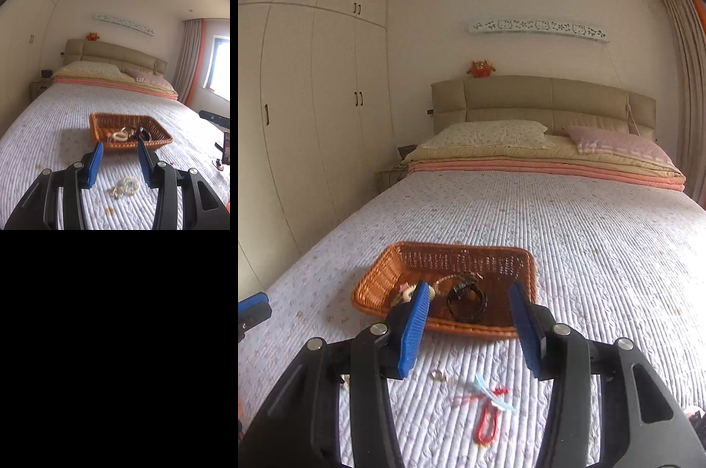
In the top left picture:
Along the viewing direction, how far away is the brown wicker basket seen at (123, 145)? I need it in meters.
Approx. 0.287 m

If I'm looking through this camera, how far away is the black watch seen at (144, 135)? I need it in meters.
Approx. 0.400 m

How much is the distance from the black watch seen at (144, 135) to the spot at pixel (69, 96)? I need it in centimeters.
Approx. 58.7 cm

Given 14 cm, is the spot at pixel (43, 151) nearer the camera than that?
No

